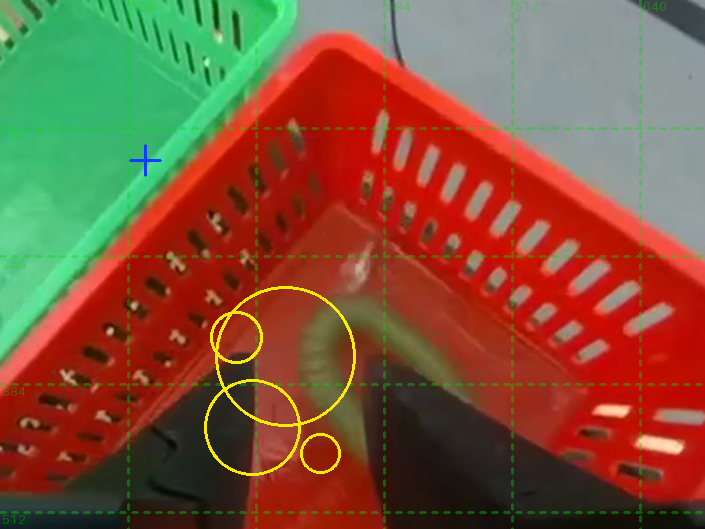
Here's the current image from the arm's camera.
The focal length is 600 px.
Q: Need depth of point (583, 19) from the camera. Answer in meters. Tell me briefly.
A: Roughly 1.32 m.
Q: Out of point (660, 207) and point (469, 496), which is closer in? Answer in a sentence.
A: Point (469, 496) sits closer.
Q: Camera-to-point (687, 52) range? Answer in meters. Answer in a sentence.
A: I'd say 1.29 m.
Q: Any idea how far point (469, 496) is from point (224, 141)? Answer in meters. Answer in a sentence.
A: That's roughly 0.09 m.
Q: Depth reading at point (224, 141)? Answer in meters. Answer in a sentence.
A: Point (224, 141) sits about 0.12 m away.
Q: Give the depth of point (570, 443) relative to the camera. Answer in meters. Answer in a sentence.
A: The depth is 0.15 m.
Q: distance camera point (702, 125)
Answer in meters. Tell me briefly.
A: 1.25 m, roughly.
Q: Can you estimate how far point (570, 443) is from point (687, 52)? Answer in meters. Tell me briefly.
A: Straight line: 1.37 m.
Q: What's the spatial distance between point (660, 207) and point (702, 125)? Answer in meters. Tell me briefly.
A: Roughly 0.19 m.
